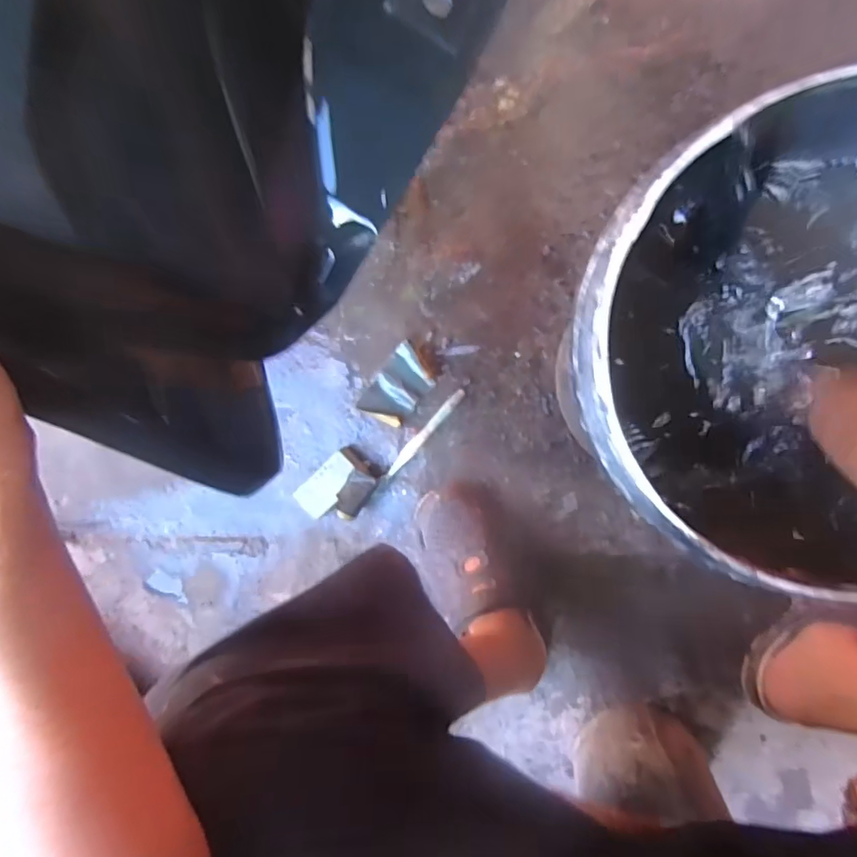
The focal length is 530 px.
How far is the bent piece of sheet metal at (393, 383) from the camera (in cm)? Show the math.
Opposite edges: (432, 346), (375, 418)
Physical size ≈ 12.2 cm
Size in the image = √((432 - 375)² + (418 - 346)²) = 92 px
Depth = focal length · physical size / size in the image = 530 · 12.2 / 92 = 70.3 cm
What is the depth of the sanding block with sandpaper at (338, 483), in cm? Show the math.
Opposite edges: (366, 456), (313, 518)
Physical size ≈ 11.0 cm
Size in the image = √((366 - 313)² + (518 - 456)²) = 82 px
Depth = focal length · physical size / size in the image = 530 · 11.0 / 82 = 71.1 cm
